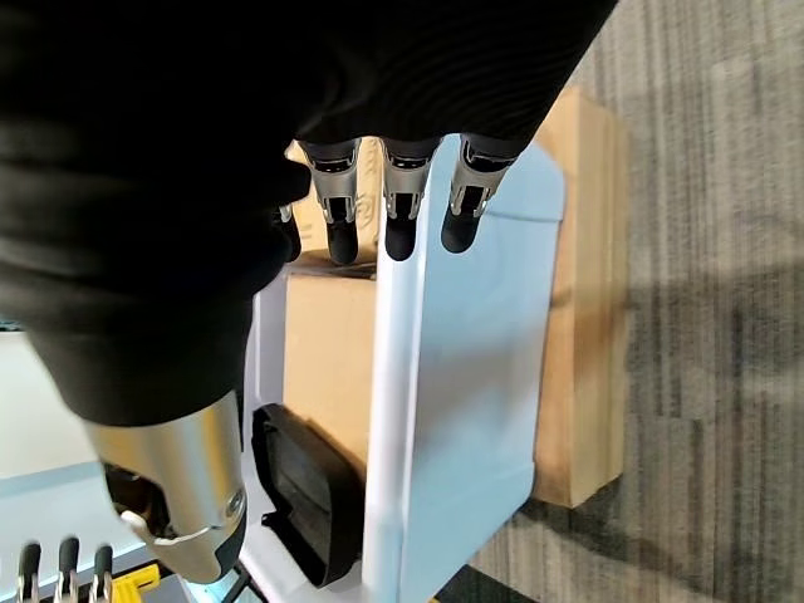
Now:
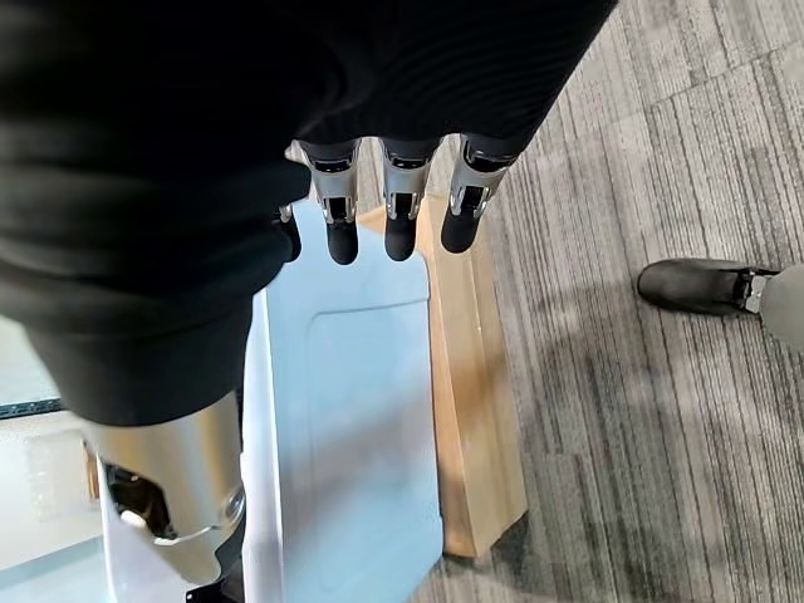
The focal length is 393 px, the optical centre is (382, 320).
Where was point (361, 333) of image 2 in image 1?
[494, 243]
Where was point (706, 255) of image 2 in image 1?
out of view
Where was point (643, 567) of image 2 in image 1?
[754, 548]
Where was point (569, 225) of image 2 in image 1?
[742, 149]
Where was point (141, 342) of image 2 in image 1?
on the gripper
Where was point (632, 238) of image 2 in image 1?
out of view
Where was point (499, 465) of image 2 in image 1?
[604, 419]
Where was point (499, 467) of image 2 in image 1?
[604, 422]
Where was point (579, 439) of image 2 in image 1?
[704, 403]
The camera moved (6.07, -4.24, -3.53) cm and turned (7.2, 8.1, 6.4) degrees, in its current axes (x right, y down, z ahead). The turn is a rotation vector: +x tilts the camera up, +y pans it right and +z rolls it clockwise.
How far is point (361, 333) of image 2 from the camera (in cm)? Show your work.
Match in image 1: (494, 243)
Lens distortion: small
Corrected for the turn = (494, 243) rotated by (-7.2, -8.1, -6.4) degrees = (428, 286)
Disparity in x = 428 - 361 = 67 px
Pixels from centre = 428 - 382 = 46 px
Depth = (focal length * move right - pixels from centre * move ahead) / disparity = (393 * 6.07 - 46 * (-3.53)) / 67 = (2385.51 - (-162.38)) / 67 = 2547.89 / 67 = 38.0 cm
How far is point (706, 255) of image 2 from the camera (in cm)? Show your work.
Match in image 1: out of view, so can't triangulate
Depth: about 48.8 cm
